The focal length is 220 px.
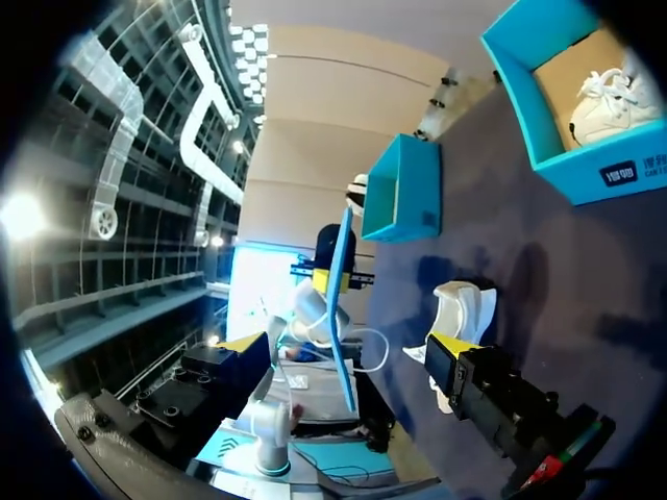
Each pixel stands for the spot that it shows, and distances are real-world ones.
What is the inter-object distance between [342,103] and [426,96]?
928 mm

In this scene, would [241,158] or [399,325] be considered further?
[241,158]

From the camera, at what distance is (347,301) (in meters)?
2.278

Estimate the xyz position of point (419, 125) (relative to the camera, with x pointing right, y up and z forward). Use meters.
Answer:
(0.850, 1.560, 2.188)

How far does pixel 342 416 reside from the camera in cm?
92.1

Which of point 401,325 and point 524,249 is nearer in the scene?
point 524,249

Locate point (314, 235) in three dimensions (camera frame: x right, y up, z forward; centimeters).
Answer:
(-34.6, 20.7, 221.8)

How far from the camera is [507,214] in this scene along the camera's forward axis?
13.40 inches

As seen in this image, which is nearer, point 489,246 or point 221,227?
point 489,246

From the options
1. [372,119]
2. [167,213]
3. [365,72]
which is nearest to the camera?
[365,72]

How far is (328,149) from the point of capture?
217.8cm

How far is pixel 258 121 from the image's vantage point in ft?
17.033

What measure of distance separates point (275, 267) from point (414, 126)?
2.223m

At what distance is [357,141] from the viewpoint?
2.233 meters

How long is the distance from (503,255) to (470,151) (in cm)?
28.6

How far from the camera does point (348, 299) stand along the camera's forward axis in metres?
2.277

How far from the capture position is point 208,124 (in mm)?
4238

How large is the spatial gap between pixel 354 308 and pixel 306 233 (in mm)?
934

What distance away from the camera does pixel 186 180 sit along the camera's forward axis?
439.8 cm

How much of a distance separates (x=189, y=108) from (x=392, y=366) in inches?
208.12

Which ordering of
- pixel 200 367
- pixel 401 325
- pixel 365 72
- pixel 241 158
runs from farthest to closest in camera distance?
pixel 241 158
pixel 365 72
pixel 401 325
pixel 200 367

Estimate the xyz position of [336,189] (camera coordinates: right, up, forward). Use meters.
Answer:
(-0.126, 0.702, 2.221)

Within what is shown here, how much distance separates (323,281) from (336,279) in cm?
5.4
